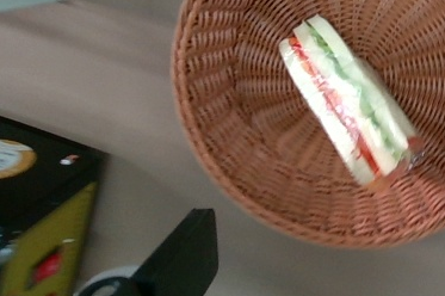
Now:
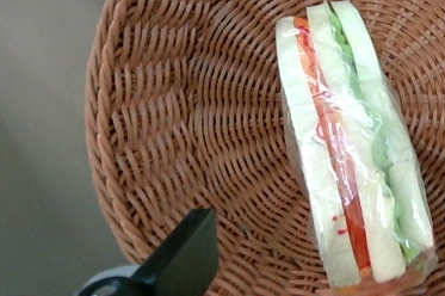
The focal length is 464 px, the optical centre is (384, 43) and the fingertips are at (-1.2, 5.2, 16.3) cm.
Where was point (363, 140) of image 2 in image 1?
[353, 104]
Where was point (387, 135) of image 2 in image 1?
[366, 95]
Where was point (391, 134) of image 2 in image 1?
[369, 93]
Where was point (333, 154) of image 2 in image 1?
[340, 117]
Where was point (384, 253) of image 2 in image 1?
[384, 160]
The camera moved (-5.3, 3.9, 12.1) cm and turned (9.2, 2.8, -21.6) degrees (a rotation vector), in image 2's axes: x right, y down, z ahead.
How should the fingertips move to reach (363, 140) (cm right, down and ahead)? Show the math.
Match in image 1: (353, 104)
Lens distortion: small
With the camera's turn undone = (353, 104) rotated by (-9.2, -2.8, 21.6) degrees = (294, 160)
Disparity in x = 294 - 363 = -69 px
Pixels from centre = 294 - 384 = -90 px
Depth = (focal length · move right - pixels from centre · move ahead) / disparity = (464 · (-5.3) - (-90) · 12.1) / (-69) = (-2459.2 - (-1089)) / (-69) = -1370.2 / (-69) = 19.9 cm
Right of the camera = (x - centre x) · depth / focal length = (363 - 384) · 19.9 / 464 = -0.9 cm
Down from the camera = (y - centre y) · depth / focal length = (140 - 43) · 19.9 / 464 = 4.2 cm
From the fingertips = (right, down, depth) - fingertips = (-0.9, 4.2, 19.9) - (-1.2, 5.2, 16.3) = (0.3, -1.0, 3.6) cm
Between the fingers? no
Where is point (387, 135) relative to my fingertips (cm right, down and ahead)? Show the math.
Match in image 1: (366, 95)
Lens distortion: small
With the camera's turn undone = (366, 95) rotated by (-9.2, -2.8, 21.6) degrees = (310, 156)
Disparity in x = 310 - 387 = -77 px
Pixels from centre = 310 - 384 = -74 px
Depth = (focal length · move right - pixels from centre · move ahead) / disparity = (464 · (-5.3) - (-74) · 12.1) / (-77) = (-2459.2 - (-895.4)) / (-77) = -1563.8 / (-77) = 20.3 cm
Right of the camera = (x - centre x) · depth / focal length = (387 - 384) · 20.3 / 464 = 0.1 cm
Down from the camera = (y - centre y) · depth / focal length = (135 - 43) · 20.3 / 464 = 4.0 cm
From the fingertips = (right, down, depth) - fingertips = (0.1, 4.0, 20.3) - (-1.2, 5.2, 16.3) = (1.3, -1.2, 4.0) cm
Between the fingers? no
